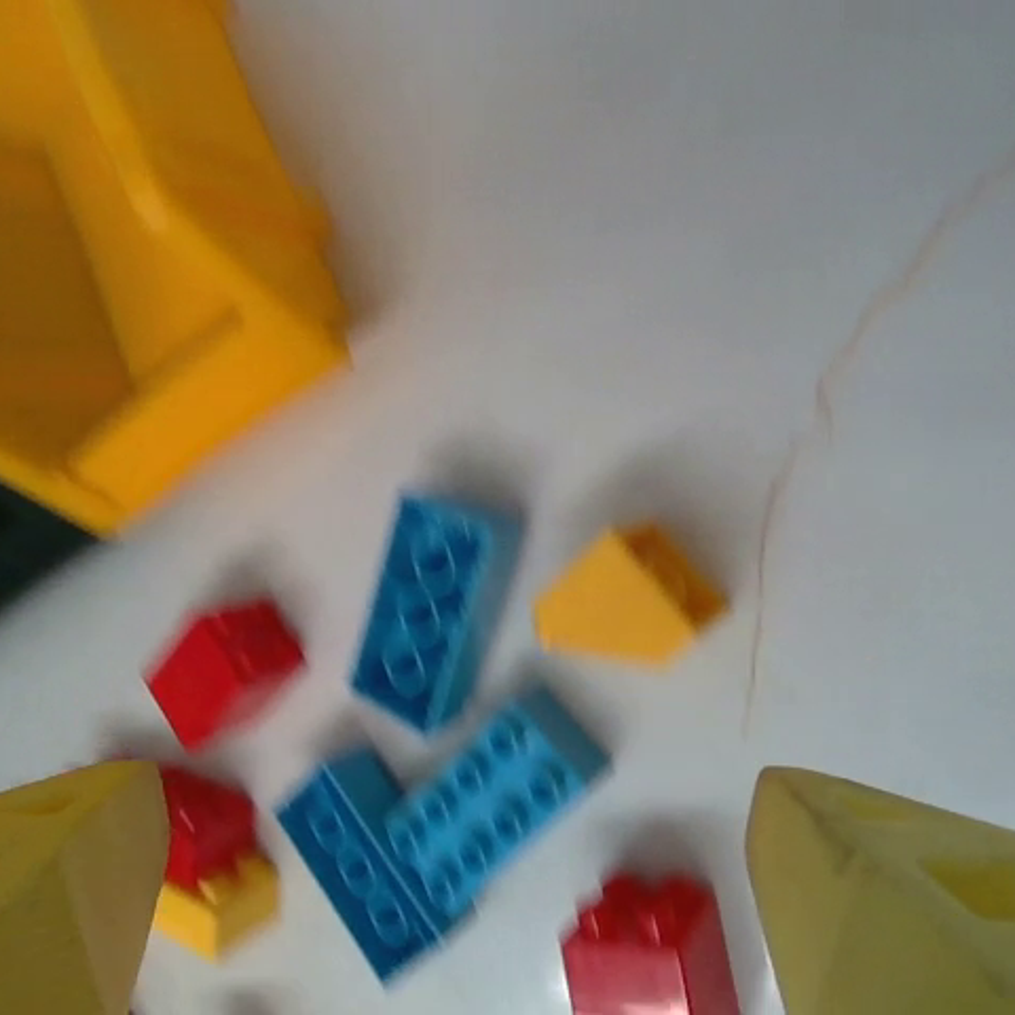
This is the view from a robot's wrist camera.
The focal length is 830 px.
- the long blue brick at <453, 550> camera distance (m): 0.225
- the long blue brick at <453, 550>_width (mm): 35
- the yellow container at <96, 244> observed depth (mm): 323
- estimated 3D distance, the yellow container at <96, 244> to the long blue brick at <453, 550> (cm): 20.5
